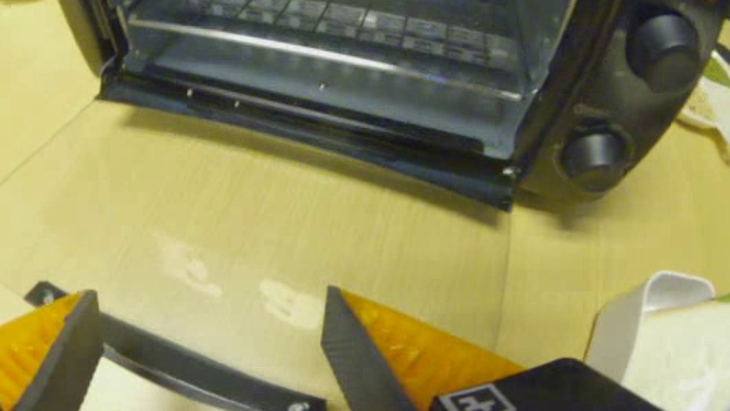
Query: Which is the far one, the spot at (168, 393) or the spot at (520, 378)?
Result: the spot at (168, 393)
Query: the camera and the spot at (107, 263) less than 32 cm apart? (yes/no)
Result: yes
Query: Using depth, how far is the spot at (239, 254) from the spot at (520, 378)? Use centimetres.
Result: 17.3 cm
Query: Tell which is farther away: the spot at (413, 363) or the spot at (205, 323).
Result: the spot at (205, 323)
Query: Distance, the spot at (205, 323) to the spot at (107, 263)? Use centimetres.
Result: 6.9 cm
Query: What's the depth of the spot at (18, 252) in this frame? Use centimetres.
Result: 21.0 cm
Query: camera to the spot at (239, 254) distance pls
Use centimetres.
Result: 23.1 cm
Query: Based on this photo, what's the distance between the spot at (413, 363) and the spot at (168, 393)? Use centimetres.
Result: 13.8 cm
